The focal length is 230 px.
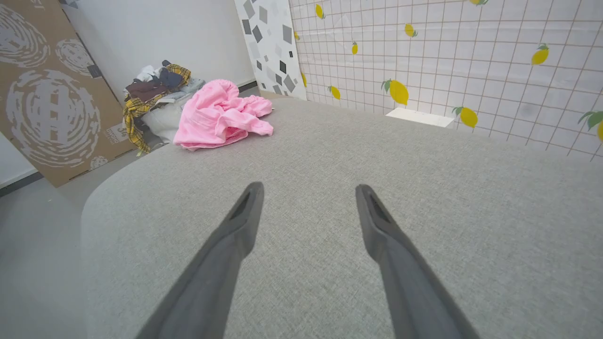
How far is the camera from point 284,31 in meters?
1.117

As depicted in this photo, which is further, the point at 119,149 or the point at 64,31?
the point at 119,149

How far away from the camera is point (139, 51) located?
1437mm

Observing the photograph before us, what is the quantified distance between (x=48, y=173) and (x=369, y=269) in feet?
5.893

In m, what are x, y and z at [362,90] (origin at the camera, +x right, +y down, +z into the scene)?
(0.253, -0.316, 0.952)

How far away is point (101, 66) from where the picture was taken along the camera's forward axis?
1346 millimetres

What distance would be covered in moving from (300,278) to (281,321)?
3.3 centimetres

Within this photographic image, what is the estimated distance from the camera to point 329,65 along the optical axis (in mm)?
1017

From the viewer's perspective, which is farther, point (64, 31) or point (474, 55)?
point (64, 31)

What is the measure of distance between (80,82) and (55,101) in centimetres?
15.5

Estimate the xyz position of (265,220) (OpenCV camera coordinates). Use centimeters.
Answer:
(-3.6, 5.5, 24.4)

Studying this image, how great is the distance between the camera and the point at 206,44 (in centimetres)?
163.5

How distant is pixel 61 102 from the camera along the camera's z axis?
3.730 ft

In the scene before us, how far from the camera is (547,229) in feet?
0.575

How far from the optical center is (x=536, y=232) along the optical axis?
17.5 centimetres

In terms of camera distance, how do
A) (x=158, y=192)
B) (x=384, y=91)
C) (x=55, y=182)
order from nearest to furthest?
1. (x=158, y=192)
2. (x=384, y=91)
3. (x=55, y=182)

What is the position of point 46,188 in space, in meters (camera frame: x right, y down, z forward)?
(-1.495, 0.122, 1.310)

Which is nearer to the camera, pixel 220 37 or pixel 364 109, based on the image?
pixel 364 109

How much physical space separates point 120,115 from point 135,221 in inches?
53.03

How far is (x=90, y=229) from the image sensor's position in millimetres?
309

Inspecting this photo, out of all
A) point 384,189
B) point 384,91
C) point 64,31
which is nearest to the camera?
point 384,189

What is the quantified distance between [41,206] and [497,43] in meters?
2.035

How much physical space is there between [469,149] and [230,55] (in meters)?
1.849
